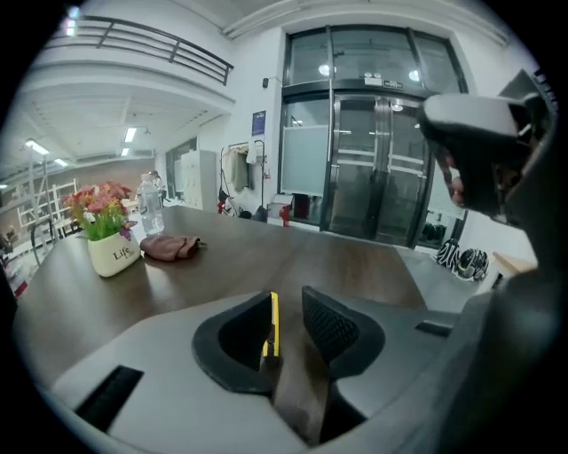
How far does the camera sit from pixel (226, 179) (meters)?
Seen from the camera, pixel (226, 179) lies at a depth of 2.125 meters.

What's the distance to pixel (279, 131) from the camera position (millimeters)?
Pixel (279, 131) has a depth from the camera of 2107 millimeters.

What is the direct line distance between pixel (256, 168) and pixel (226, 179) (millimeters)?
The distance of pixel (256, 168) from pixel (226, 179) is about 540 millimeters.

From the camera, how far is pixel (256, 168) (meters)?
Along the camera's viewing axis, pixel (256, 168) is 2.220 meters out.

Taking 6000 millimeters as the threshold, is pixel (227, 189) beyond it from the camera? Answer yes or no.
no

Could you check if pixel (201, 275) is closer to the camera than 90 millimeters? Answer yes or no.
no

